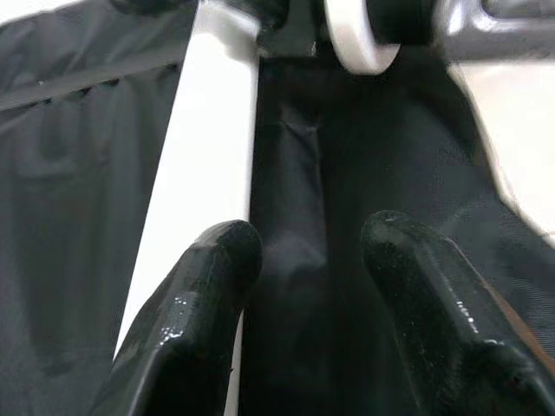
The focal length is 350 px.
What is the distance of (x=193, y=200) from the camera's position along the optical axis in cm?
11.2

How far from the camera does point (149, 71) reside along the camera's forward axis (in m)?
0.19

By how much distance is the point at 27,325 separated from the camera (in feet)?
0.41

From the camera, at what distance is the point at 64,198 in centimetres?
15.6

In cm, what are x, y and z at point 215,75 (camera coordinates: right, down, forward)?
(-2.6, -4.9, 13.4)

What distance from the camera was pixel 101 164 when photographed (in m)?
0.16

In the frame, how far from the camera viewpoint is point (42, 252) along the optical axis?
5.64 inches

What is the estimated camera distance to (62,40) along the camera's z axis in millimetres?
233

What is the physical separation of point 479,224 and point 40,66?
267 mm

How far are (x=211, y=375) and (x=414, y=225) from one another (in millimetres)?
51

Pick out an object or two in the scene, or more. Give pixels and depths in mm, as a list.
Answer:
- leg [212,157]: 119 mm

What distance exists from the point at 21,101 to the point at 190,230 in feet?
0.58

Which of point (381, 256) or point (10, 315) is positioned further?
point (10, 315)

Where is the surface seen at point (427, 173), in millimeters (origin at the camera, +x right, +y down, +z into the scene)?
(57, -13, 138)

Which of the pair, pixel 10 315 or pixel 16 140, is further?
pixel 16 140

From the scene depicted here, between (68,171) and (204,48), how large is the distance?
87 mm

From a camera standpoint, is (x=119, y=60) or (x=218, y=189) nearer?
(x=218, y=189)

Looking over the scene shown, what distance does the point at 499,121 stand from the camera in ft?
0.47
